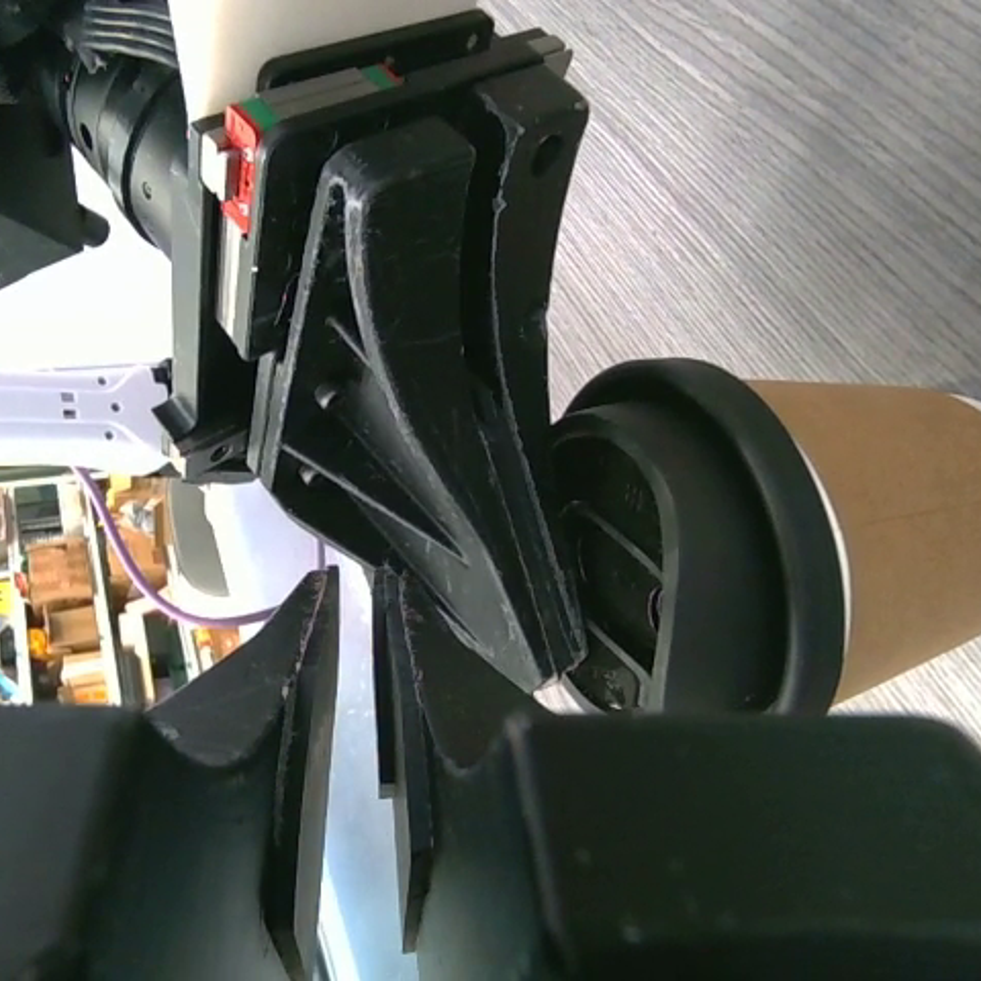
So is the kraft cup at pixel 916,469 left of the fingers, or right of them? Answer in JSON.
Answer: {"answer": "right"}
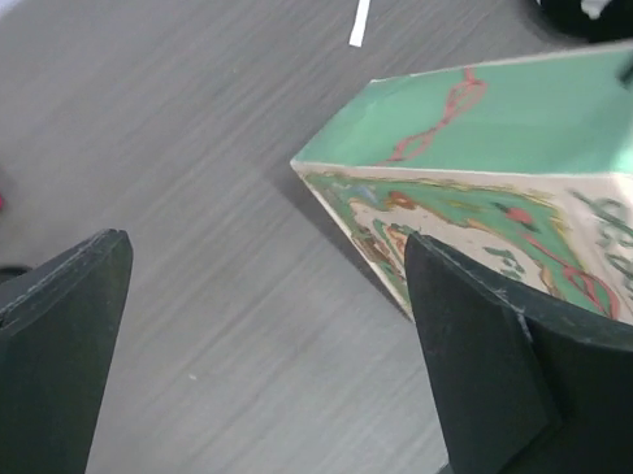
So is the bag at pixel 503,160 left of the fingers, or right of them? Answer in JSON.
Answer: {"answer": "right"}
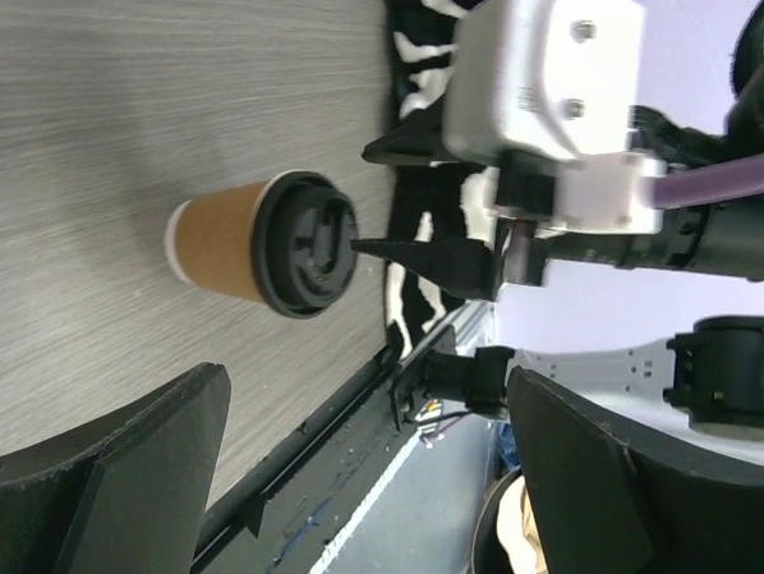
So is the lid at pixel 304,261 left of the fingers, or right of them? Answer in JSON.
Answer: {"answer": "left"}
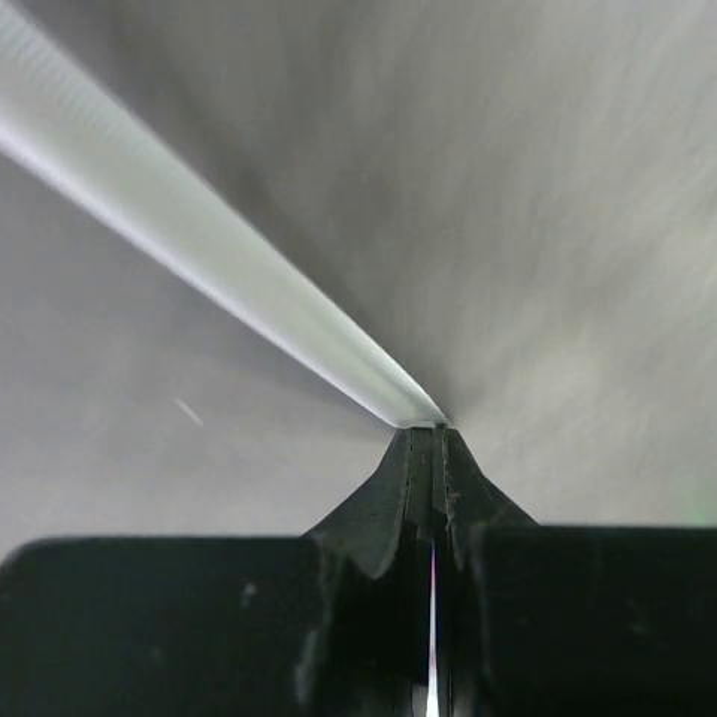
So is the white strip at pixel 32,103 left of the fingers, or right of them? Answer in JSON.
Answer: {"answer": "left"}
